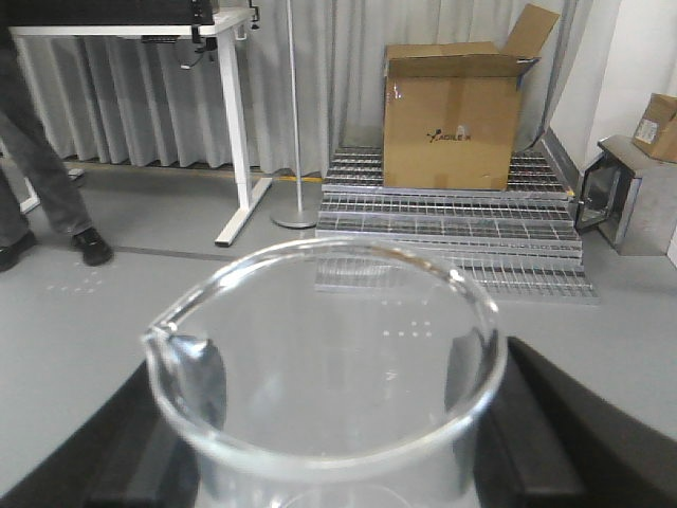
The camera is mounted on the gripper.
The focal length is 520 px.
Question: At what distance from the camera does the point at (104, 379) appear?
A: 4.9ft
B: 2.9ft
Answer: A

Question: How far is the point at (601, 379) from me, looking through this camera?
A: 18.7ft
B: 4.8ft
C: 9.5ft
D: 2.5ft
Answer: B

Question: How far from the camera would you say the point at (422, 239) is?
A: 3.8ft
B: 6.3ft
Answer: B

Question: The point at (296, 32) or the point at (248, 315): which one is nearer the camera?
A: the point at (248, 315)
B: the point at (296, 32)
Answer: A

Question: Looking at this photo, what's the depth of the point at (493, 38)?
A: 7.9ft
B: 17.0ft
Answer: A

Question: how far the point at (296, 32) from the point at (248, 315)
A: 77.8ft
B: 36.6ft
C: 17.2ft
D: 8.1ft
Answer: D

